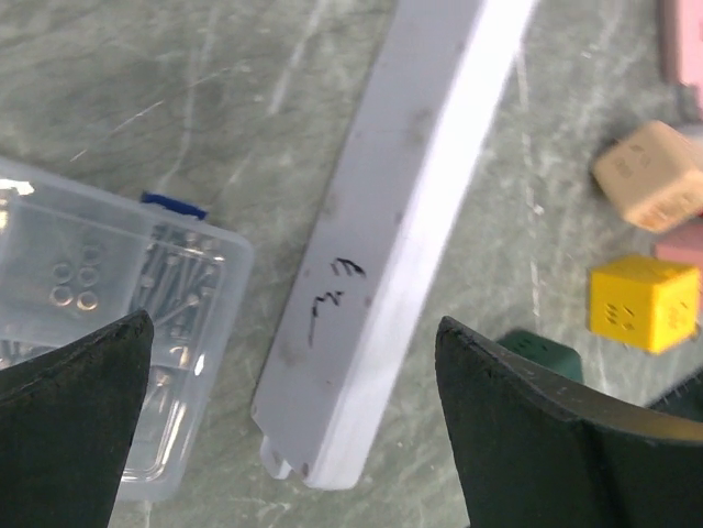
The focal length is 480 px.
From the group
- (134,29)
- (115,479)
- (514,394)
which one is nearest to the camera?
(514,394)

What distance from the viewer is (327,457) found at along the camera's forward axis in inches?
8.74

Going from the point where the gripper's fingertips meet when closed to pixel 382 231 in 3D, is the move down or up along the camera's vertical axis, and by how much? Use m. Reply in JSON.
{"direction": "up", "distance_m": 0.034}

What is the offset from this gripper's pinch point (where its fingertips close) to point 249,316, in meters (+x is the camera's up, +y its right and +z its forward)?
(-0.012, -0.041, 0.126)

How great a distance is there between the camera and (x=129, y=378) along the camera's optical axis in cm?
12.3

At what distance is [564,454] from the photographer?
2.94 inches

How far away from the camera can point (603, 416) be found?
7.6 cm

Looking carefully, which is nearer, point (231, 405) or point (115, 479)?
point (115, 479)

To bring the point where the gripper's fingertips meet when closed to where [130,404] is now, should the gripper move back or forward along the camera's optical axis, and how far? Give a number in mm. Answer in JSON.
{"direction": "back", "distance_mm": 24}

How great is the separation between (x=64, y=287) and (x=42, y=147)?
66 millimetres

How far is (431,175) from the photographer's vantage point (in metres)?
0.222

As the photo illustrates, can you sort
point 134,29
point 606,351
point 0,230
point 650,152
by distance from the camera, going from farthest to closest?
point 606,351
point 650,152
point 134,29
point 0,230

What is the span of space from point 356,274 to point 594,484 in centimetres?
17.4

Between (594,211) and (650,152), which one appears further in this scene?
(594,211)

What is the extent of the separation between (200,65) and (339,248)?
0.117 metres

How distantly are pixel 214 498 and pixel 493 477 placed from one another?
0.784 feet

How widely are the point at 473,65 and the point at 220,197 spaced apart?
14.1cm

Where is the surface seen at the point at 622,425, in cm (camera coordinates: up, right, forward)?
(-2.3, 3.9, 7.2)

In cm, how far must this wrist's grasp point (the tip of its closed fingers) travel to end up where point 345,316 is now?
8.7

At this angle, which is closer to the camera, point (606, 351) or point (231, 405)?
point (231, 405)

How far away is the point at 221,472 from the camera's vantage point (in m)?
0.284

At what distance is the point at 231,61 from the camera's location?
0.241 metres

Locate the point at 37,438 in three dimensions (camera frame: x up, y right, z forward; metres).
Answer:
(-0.032, -0.057, 0.081)

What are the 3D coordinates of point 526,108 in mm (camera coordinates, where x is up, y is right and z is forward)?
(113, 126, 354)

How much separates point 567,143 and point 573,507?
1.195ft

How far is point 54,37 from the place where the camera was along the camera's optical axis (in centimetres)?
19.9

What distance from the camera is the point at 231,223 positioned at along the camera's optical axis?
257 mm
